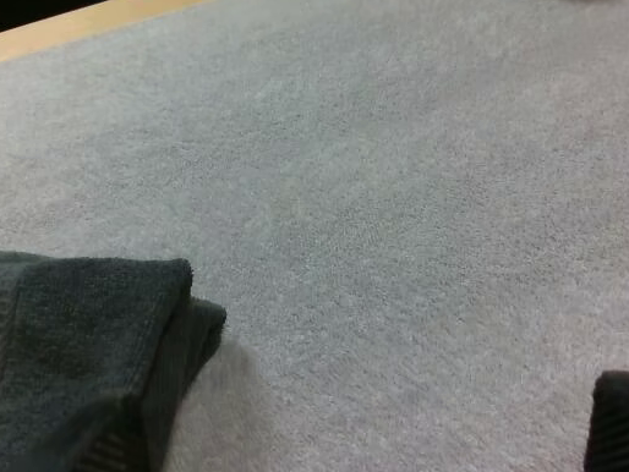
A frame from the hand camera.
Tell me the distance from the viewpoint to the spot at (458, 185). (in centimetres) Maybe 46.0 cm.
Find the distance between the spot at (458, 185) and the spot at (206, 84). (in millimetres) ~223 mm
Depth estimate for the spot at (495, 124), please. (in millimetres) 496 mm from the camera.
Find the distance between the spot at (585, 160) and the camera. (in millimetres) Depth: 460 mm.
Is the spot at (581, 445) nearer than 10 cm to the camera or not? No.
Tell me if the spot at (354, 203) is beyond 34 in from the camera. No.
